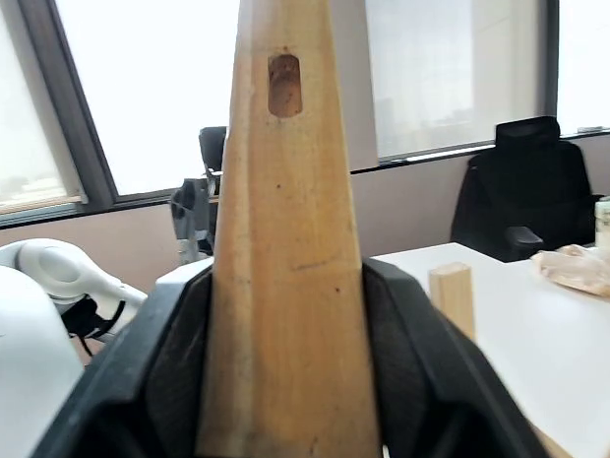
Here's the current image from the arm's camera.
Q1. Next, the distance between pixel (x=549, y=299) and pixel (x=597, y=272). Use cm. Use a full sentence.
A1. Taking depth into account, pixel (x=549, y=299) and pixel (x=597, y=272) are 12.8 centimeters apart.

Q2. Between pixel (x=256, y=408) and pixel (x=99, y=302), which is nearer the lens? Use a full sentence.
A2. Of pixel (x=99, y=302) and pixel (x=256, y=408), nearest the camera position is pixel (x=256, y=408).

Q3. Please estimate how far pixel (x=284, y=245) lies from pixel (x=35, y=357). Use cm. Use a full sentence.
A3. From pixel (x=284, y=245) to pixel (x=35, y=357) it is 23.3 centimeters.

